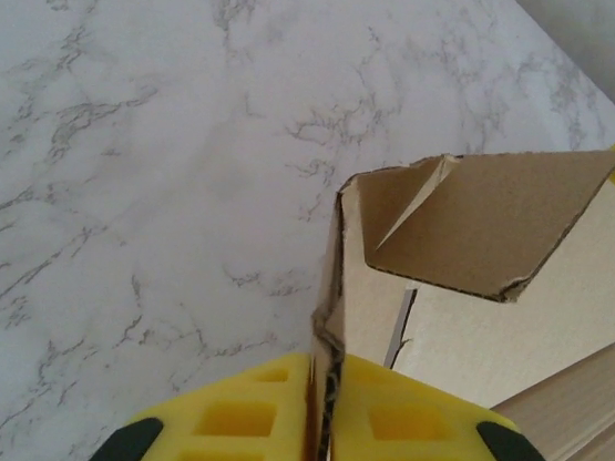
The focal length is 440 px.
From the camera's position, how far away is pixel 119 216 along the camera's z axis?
0.194 m

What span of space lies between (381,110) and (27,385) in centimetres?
26.5

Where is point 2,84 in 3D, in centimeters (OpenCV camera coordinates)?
(-13.2, -6.3, 19.0)

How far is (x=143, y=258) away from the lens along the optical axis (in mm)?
192

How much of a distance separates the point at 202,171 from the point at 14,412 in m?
0.128

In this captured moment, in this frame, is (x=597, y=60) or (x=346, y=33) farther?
(x=597, y=60)

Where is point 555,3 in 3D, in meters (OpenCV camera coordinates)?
(0.326, -0.298, 0.566)

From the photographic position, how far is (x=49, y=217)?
7.06 inches

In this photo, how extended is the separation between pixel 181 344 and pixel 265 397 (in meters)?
0.127

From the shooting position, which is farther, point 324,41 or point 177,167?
point 324,41

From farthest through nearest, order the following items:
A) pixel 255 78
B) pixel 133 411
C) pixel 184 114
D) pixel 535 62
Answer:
pixel 535 62 > pixel 255 78 > pixel 184 114 > pixel 133 411

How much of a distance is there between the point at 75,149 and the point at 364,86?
0.200m

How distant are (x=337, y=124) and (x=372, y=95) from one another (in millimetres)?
50

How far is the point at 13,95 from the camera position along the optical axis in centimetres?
19.0

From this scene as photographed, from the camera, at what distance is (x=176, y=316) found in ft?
0.622

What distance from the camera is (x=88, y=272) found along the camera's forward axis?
0.586 ft

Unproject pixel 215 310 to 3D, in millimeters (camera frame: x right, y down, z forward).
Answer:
(-42, 37, 200)

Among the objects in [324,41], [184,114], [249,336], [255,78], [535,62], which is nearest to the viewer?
[249,336]

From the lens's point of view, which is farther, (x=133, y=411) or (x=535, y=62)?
(x=535, y=62)

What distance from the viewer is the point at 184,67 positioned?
24.2 centimetres

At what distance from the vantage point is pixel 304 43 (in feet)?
0.986

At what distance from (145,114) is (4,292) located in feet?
0.342

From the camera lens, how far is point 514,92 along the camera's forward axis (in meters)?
0.439
